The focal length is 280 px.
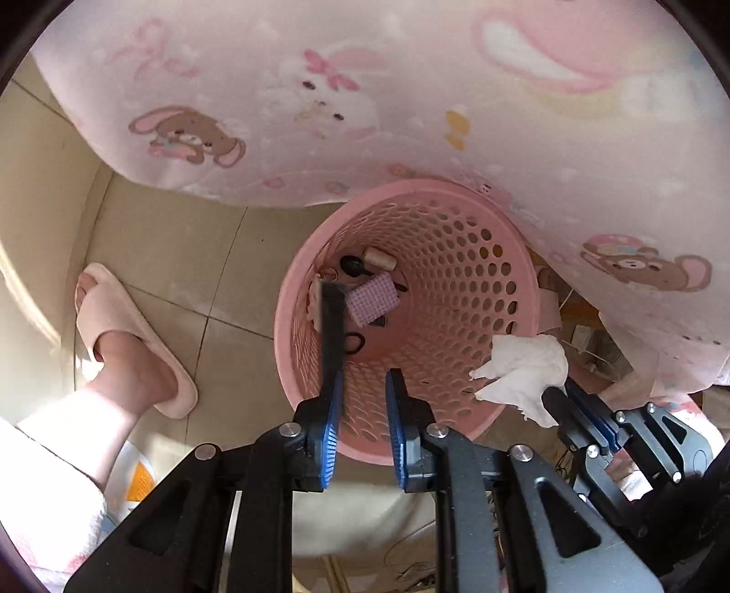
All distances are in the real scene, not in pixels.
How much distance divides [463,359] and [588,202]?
0.868ft

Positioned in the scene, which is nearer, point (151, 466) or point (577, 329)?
point (151, 466)

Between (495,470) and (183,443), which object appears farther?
(183,443)

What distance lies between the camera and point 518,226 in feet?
0.66

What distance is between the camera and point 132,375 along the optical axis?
23.9 centimetres

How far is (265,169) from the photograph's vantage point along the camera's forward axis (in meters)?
0.20

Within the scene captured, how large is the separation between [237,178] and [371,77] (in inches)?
6.46

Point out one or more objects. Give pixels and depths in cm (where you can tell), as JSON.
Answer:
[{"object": "basket", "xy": [456, 273], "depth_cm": 33.1}, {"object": "floor", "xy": [182, 256], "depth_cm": 33.3}, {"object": "slipper", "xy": [114, 310]}]

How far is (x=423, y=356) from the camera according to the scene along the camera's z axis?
1.222 feet

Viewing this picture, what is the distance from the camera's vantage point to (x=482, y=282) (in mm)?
294

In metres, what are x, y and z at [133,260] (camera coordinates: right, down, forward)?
(-0.338, -0.065, 0.307)

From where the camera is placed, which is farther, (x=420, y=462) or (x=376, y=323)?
(x=376, y=323)

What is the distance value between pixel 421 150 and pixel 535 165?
82 millimetres

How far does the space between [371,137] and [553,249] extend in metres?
0.15

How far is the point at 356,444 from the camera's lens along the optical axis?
8.31 inches

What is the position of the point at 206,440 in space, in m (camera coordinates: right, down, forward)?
(-0.259, 0.226, 0.372)

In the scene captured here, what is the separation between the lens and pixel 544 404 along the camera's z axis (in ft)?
0.41

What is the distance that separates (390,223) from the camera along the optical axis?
0.926ft
